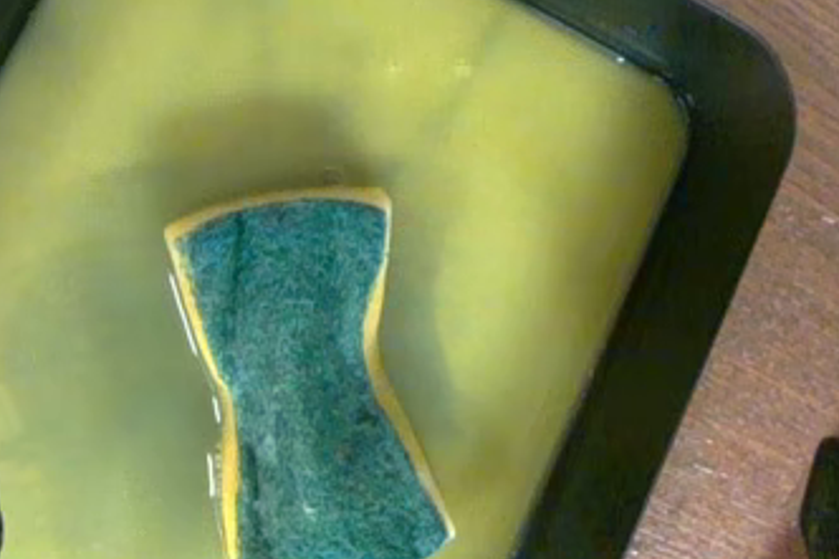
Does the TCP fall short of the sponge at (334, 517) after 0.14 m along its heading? No
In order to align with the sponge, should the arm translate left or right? Left
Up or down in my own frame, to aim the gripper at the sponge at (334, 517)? Down
